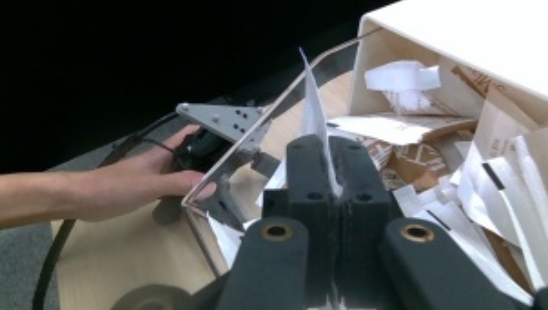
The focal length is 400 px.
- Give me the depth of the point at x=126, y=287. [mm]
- About 395mm from the camera.
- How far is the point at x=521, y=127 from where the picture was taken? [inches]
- That's 5.9in.
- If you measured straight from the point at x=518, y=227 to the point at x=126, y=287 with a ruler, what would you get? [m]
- roughly 0.369m
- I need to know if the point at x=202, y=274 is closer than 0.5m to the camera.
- Yes
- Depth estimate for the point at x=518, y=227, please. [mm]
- 120mm or so.
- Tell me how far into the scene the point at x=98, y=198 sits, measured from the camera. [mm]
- 366mm.
